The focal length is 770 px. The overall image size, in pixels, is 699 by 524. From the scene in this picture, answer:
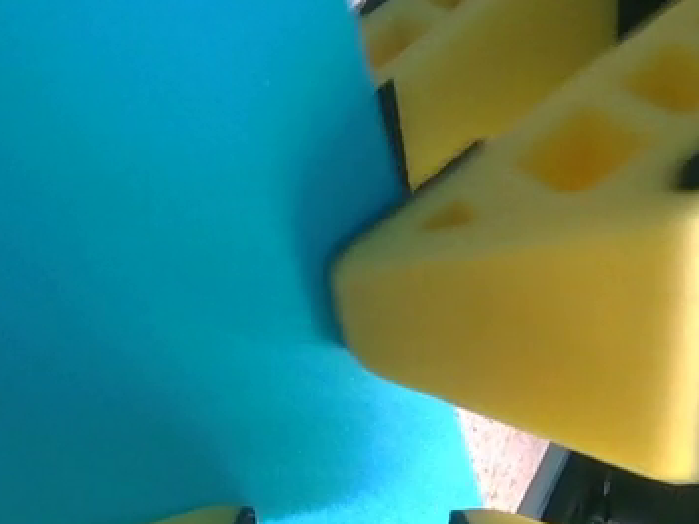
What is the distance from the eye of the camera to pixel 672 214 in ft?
0.21

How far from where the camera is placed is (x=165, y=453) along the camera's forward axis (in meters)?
0.09

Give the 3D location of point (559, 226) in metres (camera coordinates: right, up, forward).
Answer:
(0.019, 0.003, 0.069)

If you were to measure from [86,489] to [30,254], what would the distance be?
30mm

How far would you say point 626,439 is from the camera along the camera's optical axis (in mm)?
79

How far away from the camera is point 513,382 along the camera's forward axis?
0.08 meters

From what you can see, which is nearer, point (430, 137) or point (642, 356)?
point (642, 356)

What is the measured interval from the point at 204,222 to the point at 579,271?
0.04 meters

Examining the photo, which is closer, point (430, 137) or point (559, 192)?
point (559, 192)

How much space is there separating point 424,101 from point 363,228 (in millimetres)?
23

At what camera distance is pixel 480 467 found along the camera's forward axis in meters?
0.32

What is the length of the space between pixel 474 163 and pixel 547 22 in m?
0.04

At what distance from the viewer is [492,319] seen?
7.7 centimetres

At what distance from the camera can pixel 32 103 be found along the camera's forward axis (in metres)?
0.07

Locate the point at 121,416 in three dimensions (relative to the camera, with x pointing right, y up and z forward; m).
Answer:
(-0.026, -0.017, 0.086)

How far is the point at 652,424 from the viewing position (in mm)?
76

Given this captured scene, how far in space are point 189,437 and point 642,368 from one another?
0.05 m

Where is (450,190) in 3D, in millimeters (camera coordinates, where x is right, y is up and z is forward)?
(10, 7, 80)

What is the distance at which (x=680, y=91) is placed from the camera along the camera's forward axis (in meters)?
0.08

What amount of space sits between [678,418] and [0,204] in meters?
0.07

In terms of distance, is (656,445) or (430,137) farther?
(430,137)
